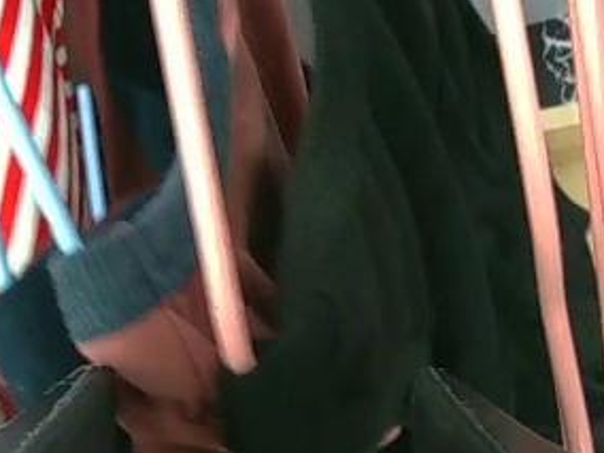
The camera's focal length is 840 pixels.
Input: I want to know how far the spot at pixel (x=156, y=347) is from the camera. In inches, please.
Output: It's 5.7 in away.
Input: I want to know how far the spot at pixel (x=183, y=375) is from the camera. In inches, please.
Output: It's 5.8 in away.
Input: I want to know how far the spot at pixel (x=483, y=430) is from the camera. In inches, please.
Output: It's 4.3 in away.
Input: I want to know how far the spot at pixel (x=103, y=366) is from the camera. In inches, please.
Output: It's 5.6 in away.
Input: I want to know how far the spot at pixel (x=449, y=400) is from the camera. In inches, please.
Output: It's 4.8 in away.
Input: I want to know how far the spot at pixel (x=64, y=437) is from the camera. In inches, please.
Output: It's 4.4 in away.
